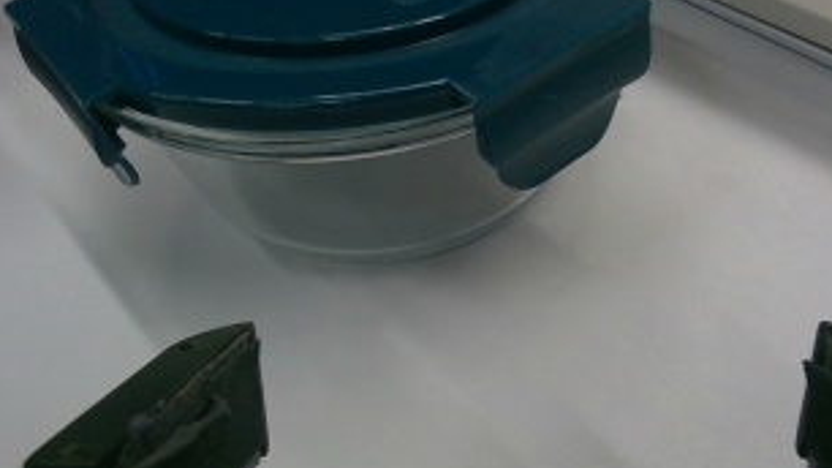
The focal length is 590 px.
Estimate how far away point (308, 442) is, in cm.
14.5
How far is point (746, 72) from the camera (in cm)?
21.9
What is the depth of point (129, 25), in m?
0.130
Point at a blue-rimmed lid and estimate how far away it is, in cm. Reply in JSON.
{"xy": [224, 58], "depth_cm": 12.2}
